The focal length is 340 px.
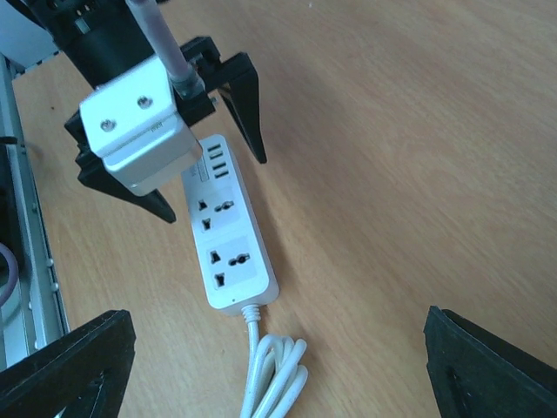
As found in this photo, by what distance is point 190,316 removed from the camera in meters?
0.28

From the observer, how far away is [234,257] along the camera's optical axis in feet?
0.86

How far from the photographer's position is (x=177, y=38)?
0.45 m

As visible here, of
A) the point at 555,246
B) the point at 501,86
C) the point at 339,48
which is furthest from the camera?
the point at 339,48

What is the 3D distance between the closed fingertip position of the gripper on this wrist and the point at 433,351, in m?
0.04

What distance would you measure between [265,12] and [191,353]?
1.329 feet

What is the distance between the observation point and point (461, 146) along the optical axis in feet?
0.96

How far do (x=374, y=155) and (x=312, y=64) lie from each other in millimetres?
139

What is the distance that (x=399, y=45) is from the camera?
0.36 meters

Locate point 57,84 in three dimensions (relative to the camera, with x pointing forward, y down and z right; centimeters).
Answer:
(46.7, -16.7, -30.1)

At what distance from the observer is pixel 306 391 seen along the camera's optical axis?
0.780 ft

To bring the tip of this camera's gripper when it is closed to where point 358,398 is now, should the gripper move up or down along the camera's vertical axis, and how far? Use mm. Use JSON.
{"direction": "down", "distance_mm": 96}

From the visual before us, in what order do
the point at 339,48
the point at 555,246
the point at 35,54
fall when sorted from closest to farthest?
1. the point at 555,246
2. the point at 339,48
3. the point at 35,54

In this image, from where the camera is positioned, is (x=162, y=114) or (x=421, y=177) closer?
(x=162, y=114)

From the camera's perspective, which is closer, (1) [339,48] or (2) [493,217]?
(2) [493,217]

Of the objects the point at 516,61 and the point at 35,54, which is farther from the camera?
the point at 35,54

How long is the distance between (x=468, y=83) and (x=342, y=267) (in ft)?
0.71

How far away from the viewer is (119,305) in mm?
299

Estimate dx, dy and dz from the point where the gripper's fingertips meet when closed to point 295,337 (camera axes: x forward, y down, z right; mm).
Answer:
(160, 64, 14)

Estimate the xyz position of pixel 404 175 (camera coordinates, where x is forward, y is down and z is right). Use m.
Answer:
(0.294, -0.027, 0.110)

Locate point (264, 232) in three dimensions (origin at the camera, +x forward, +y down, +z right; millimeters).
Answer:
(299, 22, -10)

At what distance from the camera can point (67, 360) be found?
0.07m

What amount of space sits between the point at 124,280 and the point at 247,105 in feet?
0.65

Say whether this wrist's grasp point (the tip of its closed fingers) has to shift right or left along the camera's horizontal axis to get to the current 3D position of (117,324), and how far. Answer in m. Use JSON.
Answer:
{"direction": "left", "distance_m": 0.041}

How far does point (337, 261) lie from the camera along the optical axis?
0.27m

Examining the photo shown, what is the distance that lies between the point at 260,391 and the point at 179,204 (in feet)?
0.61

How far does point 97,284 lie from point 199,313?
109mm
